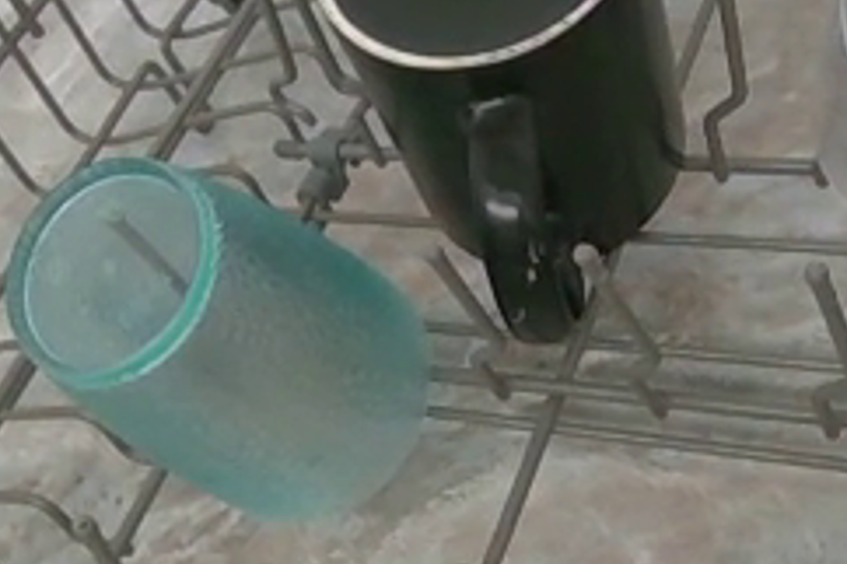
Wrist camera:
Left or right: in which direction does the teal cup need to move to be horizontally centred, with the camera kept still? -> Right
Is the teal cup too wide to fit between gripper fingers opened all the way to 20 centimetres? Yes or no? -> No
